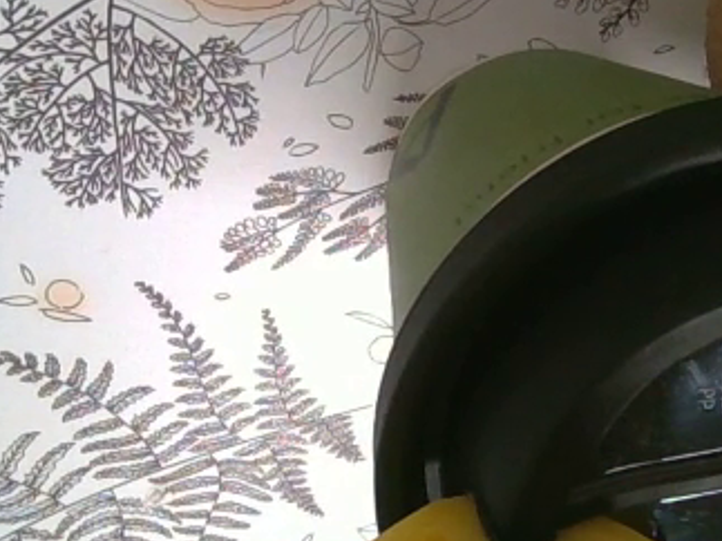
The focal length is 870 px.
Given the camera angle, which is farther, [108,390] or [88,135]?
[108,390]

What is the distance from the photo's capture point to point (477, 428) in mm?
89

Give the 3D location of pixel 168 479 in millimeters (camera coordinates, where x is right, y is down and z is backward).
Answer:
(-46, 51, -227)

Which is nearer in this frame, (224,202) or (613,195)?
(613,195)

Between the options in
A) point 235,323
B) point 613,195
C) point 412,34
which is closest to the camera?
point 613,195

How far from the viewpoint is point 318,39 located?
186 mm

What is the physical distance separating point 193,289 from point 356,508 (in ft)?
0.247

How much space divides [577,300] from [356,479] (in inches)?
6.33

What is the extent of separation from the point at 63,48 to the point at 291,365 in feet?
0.284

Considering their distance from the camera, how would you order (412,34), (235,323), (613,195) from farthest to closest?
(235,323) > (412,34) > (613,195)

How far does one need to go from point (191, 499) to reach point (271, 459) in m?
0.022

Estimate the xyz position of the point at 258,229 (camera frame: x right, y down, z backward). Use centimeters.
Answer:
(-2.2, -0.9, -20.2)

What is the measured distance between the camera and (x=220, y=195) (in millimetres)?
198

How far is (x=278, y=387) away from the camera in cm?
21.9

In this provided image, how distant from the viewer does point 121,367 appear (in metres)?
0.213

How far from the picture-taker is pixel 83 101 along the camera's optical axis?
0.188 m

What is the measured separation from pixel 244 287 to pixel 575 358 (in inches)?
5.40

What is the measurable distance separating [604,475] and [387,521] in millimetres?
29

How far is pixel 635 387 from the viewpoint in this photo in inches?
2.99

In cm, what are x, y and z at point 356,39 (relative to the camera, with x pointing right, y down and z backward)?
(-0.1, -4.9, -18.6)

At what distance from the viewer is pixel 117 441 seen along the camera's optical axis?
22.1cm

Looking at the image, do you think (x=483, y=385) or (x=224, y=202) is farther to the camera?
(x=224, y=202)

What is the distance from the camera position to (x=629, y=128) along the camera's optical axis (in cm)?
8.4
